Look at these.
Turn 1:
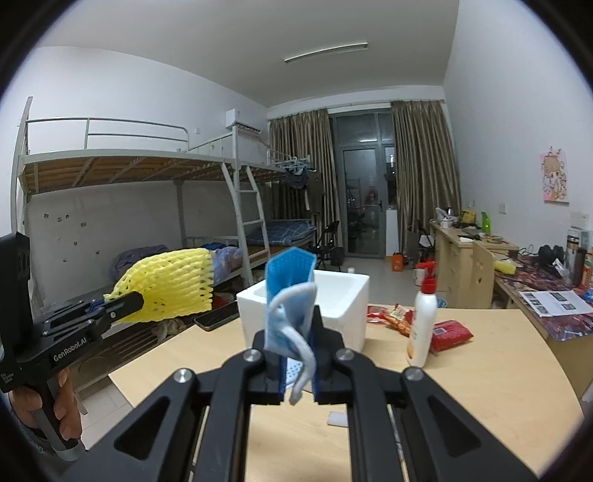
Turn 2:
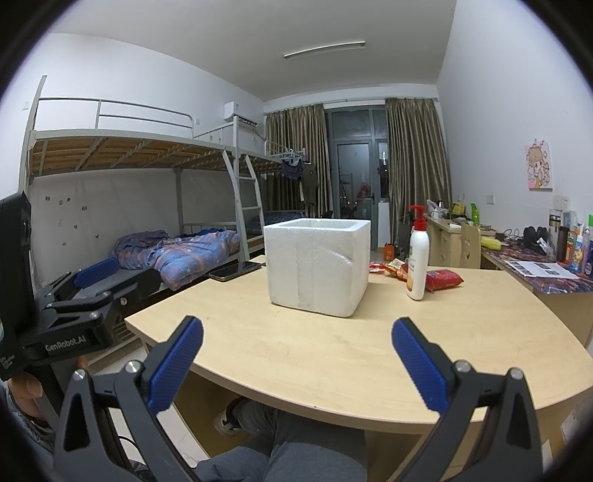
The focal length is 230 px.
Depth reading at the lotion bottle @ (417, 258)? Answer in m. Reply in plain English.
Around 0.4 meters.

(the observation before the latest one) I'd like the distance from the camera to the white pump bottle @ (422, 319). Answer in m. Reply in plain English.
The white pump bottle @ (422, 319) sits about 0.3 meters away.

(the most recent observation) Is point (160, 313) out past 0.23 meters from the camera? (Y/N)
Y

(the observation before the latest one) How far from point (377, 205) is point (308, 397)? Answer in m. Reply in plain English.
It comes to 3.6 meters.

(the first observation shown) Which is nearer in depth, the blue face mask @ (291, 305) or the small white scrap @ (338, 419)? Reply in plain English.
the blue face mask

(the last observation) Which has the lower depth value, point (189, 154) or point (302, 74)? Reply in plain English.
The nearer one is point (189, 154).

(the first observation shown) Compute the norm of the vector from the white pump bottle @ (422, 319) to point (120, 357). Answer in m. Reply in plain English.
About 1.9 meters, straight-line.

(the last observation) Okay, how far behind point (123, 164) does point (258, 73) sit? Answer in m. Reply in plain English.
That's about 1.1 meters.

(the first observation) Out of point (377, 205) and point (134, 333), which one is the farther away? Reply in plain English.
The farther one is point (377, 205).

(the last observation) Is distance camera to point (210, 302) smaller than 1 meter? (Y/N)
Y

